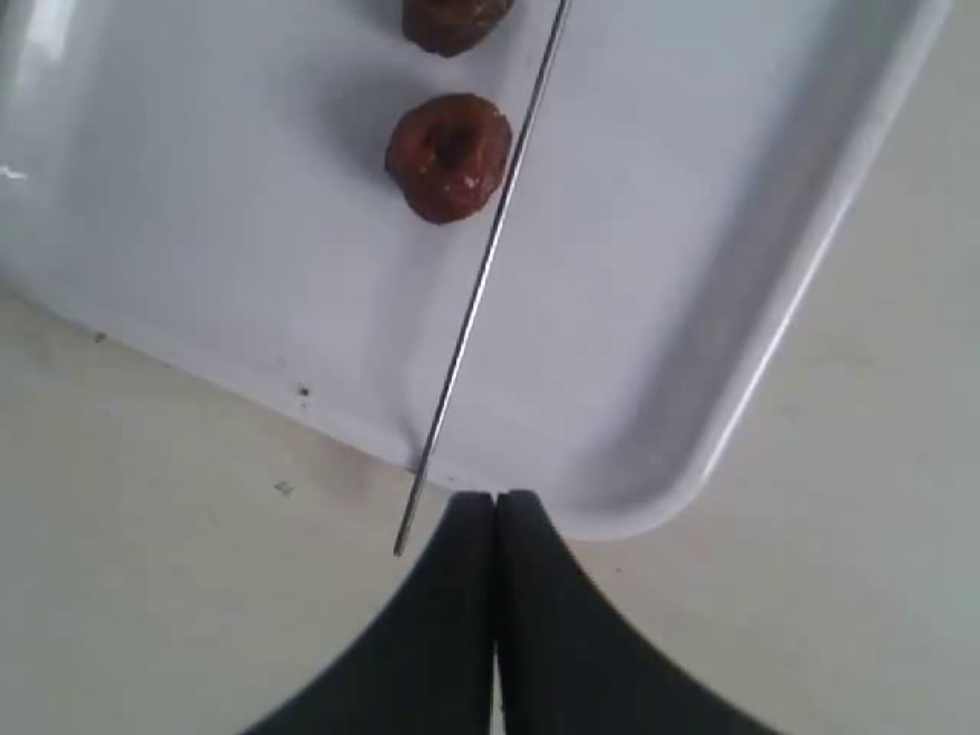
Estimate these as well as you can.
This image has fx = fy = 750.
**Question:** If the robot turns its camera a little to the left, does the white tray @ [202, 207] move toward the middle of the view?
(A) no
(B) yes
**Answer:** B

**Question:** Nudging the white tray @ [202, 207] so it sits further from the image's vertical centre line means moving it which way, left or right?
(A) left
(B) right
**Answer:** A

